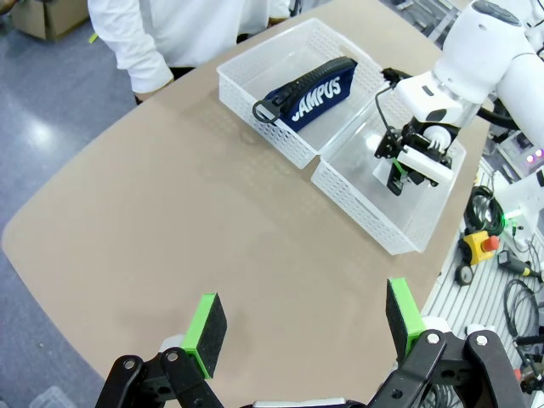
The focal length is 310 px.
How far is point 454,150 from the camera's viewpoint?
0.560m

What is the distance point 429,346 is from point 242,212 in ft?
1.284

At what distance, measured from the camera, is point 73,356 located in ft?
3.302

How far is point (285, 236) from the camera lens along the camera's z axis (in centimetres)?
46.2

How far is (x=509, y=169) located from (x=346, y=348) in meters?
2.263

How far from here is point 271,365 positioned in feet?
1.279

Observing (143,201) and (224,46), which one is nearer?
(143,201)

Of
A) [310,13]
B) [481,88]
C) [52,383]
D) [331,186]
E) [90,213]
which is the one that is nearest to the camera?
[481,88]

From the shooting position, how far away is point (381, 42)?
2.400ft

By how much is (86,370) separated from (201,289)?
107.9cm

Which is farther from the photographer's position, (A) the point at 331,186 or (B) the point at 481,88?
(A) the point at 331,186

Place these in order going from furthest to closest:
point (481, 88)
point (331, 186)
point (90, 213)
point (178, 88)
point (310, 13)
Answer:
point (310, 13), point (178, 88), point (331, 186), point (90, 213), point (481, 88)

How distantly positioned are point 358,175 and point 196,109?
0.307 m

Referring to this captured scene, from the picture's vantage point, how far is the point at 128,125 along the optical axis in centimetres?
45.7

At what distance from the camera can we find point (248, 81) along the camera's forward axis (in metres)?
0.541

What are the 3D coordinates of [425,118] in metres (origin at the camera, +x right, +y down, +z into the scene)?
(0.193, -0.115, 0.350)

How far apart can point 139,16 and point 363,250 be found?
1.892 feet

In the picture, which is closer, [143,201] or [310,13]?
[143,201]

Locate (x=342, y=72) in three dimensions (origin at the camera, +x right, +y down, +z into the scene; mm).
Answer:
(131, -257, 535)

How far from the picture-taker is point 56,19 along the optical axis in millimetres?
1323

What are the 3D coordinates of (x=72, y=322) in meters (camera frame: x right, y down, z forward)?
(-0.273, 0.155, 0.337)

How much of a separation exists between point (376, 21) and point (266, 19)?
1.130ft

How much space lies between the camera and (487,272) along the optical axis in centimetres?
72.6
